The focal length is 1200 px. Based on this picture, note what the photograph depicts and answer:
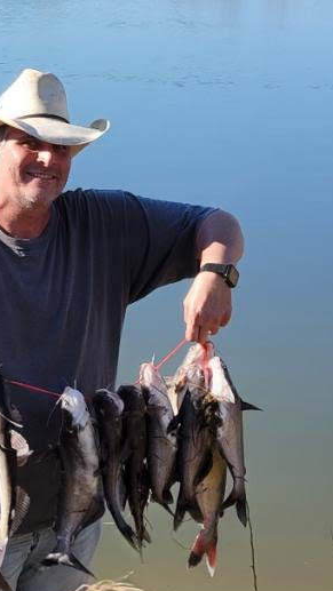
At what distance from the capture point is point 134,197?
12.8 feet

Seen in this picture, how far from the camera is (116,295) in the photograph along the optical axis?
3.82m

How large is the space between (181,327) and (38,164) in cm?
505

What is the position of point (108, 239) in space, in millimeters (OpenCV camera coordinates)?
(-184, -175, 3792)

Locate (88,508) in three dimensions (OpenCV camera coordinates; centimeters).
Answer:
(-23, 62, 348)

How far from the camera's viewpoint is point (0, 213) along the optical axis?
355 centimetres

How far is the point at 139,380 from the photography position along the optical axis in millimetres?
3547

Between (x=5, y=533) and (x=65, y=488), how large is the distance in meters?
0.24

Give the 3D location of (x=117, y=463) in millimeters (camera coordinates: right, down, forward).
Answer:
(-144, 493, 3493)

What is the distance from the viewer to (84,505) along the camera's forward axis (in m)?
3.46

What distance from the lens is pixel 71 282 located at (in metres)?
3.65

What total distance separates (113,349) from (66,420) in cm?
56

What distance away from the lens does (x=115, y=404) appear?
3.42 metres

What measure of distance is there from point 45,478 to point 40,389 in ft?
0.93

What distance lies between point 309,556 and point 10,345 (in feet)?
10.7

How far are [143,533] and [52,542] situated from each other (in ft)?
0.94

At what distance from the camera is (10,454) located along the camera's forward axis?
3.27 meters

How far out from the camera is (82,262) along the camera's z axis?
3713 millimetres
